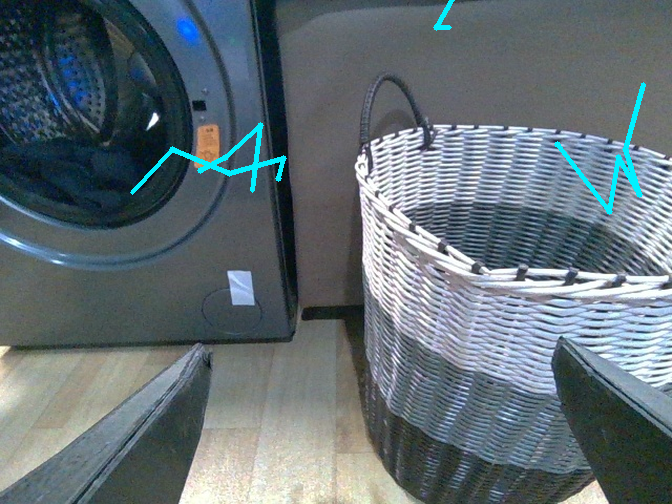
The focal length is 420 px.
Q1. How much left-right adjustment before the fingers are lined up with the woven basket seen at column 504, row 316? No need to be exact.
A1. 13 cm to the right, roughly.

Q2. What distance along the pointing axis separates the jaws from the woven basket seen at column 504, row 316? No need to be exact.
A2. Around 19 cm forward.

